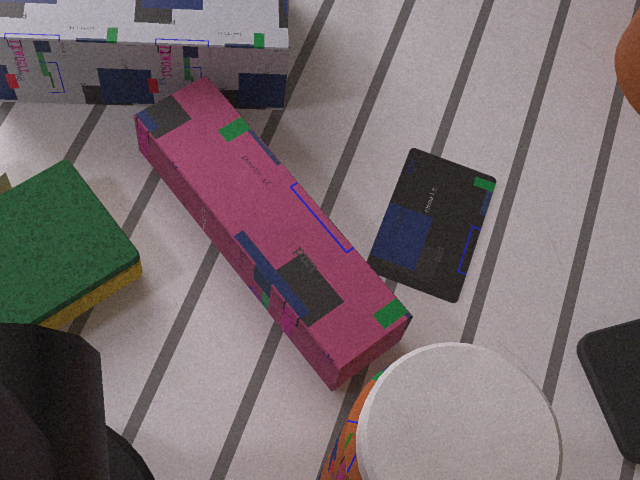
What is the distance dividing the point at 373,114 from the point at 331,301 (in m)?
0.145

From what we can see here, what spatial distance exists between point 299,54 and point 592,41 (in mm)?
192

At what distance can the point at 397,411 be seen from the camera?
29.9cm

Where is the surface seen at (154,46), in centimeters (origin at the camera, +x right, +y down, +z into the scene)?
(-8.7, -10.2, 46.4)

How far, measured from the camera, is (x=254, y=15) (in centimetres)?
47.7

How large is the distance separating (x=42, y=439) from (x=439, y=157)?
12.48 inches

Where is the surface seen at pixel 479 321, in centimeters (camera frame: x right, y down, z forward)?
(8.6, 4.4, 47.4)

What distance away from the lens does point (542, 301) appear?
0.483 metres

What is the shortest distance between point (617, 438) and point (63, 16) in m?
0.361

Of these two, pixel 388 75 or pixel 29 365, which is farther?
pixel 388 75

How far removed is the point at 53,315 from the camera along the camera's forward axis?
1.420 feet

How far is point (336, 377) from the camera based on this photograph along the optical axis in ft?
1.400

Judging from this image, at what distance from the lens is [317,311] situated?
0.428 m

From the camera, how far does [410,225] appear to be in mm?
495

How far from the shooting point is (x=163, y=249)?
47.4cm

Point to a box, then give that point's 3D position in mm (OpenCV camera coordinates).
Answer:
[271,232], at (-25, -4, 444)

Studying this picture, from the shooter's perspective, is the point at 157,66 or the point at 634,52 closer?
the point at 157,66

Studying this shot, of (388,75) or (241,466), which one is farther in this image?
(388,75)
